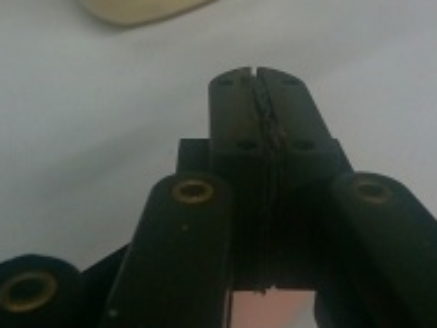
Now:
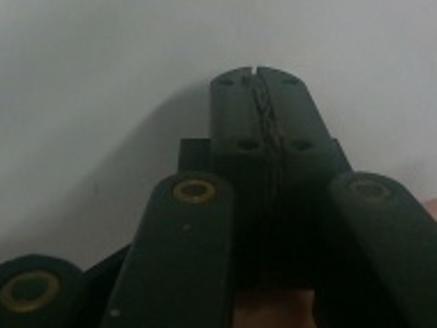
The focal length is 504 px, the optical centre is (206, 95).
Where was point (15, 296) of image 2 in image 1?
on the gripper
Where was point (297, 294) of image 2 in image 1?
moved
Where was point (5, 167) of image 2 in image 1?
out of view
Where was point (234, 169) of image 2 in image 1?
on the gripper
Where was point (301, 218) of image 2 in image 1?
on the gripper
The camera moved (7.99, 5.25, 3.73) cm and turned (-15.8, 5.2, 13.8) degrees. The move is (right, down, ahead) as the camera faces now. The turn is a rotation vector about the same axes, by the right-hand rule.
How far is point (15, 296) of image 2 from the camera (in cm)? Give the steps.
Match in image 1: it moves with the camera, so can't triangulate
Depth ~ 5.4 cm
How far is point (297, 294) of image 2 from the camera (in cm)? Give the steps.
Match in image 1: it moved, so can't triangulate
Depth ~ 7.5 cm
